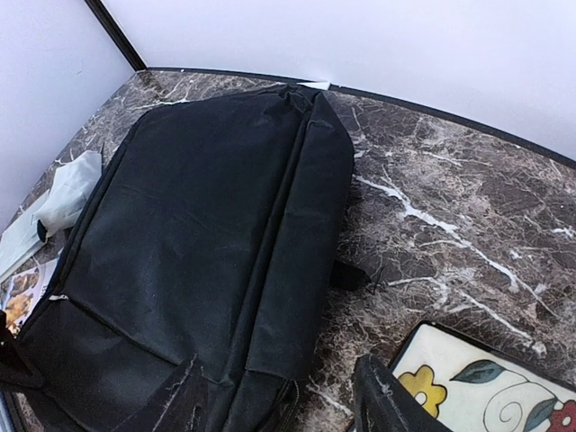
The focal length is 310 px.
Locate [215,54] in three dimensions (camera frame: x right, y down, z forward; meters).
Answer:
(-0.132, -0.333, 0.567)

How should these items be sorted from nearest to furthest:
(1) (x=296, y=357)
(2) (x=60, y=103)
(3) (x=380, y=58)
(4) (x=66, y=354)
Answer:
(1) (x=296, y=357) → (4) (x=66, y=354) → (3) (x=380, y=58) → (2) (x=60, y=103)

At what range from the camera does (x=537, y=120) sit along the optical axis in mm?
268

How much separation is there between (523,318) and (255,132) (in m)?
0.309

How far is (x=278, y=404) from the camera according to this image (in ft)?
0.638

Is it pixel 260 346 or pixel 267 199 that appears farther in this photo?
pixel 267 199

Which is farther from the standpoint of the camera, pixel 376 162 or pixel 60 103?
pixel 60 103

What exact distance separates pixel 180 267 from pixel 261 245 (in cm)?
7.6

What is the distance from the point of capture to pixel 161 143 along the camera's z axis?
13.77 inches

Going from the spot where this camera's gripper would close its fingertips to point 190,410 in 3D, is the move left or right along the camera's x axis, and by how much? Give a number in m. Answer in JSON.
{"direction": "left", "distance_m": 0.027}

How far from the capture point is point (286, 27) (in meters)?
0.409

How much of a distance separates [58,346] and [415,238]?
0.400 metres

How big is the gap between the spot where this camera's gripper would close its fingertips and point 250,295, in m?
0.144

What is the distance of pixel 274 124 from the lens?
29.2 cm

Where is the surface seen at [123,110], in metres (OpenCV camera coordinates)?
(-0.375, -0.255, 0.647)

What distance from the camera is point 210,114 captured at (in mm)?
334

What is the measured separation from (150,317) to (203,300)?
0.181 feet

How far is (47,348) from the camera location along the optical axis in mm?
261

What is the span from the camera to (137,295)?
0.264 meters

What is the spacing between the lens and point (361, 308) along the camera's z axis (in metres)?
0.263

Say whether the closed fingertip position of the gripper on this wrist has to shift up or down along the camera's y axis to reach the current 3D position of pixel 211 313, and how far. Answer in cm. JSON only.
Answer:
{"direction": "down", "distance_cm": 2.7}

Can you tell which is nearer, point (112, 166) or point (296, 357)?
point (296, 357)

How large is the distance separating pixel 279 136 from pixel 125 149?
0.241 m

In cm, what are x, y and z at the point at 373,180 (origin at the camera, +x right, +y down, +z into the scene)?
(10.3, -4.0, 32.8)

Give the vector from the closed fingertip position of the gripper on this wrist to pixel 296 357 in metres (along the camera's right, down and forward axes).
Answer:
(0.012, 0.051, 0.115)

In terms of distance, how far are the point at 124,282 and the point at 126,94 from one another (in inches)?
24.35

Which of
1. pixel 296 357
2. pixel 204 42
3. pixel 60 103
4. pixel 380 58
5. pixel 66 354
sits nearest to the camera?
pixel 296 357
